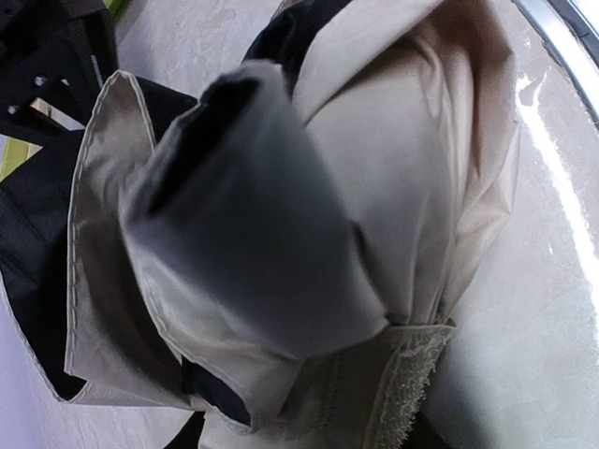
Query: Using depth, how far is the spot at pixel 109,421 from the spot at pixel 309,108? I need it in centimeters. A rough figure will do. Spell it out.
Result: twenty-seven centimetres
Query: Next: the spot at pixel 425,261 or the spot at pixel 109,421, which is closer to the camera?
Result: the spot at pixel 425,261
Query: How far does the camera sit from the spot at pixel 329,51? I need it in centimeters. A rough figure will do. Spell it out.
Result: six centimetres
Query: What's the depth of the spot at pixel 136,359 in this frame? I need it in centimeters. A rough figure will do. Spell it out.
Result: six centimetres
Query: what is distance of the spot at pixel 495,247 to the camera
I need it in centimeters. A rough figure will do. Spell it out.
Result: eight centimetres
